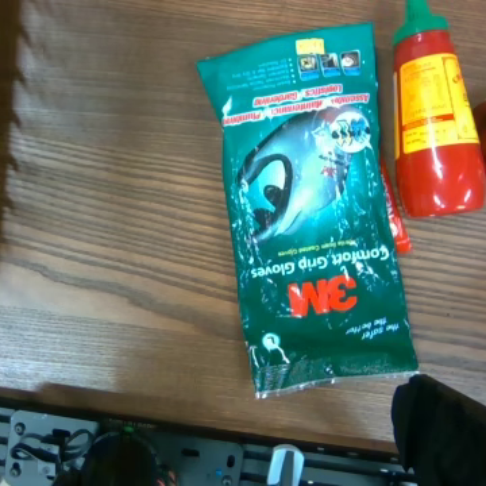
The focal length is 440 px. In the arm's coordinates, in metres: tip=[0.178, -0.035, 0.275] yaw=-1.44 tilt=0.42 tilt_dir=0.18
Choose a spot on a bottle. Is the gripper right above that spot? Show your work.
Bottle: pixel (439, 154)
Going straight down, the gripper lands at: (200, 269)
Offset right in the picture: about 0.175 m
Offset up in the picture: about 0.093 m
Picture right, in the arm's axes = (cos(yaw), sin(yaw)) = (cos(-1.44), sin(-1.44)) = (0.130, -0.991)
Picture up, in the arm's axes = (-sin(yaw), cos(yaw)) = (0.991, 0.130)
Move = offset right * picture right + offset up * picture up = 0.175 * (0.130, -0.991) + 0.093 * (0.991, 0.130) = (0.115, -0.161) m
Target = tip + move = (0.178, -0.035) + (0.115, -0.161) = (0.293, -0.196) m
Length of the move = sqrt(0.115^2 + (-0.161)^2) = 0.198 m
Lined up (within 0.02 m)? 0.198 >= 0.02, so no
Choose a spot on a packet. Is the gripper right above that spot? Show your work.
Packet: pixel (292, 87)
Going straight down, the gripper lands at: (200, 269)
Offset right in the picture: about 0.069 m
Offset up in the picture: about 0.146 m
Picture right, in the arm's axes = (cos(yaw), sin(yaw)) = (cos(-1.44), sin(-1.44)) = (0.130, -0.991)
Picture up, in the arm's axes = (-sin(yaw), cos(yaw)) = (0.991, 0.130)
Move = offset right * picture right + offset up * picture up = 0.069 * (0.130, -0.991) + 0.146 * (0.991, 0.130) = (0.154, -0.049) m
Target = tip + move = (0.178, -0.035) + (0.154, -0.049) = (0.332, -0.084) m
Length of the move = sqrt(0.154^2 + (-0.049)^2) = 0.162 m
Lined up (within 0.02 m)? 0.162 >= 0.02, so no
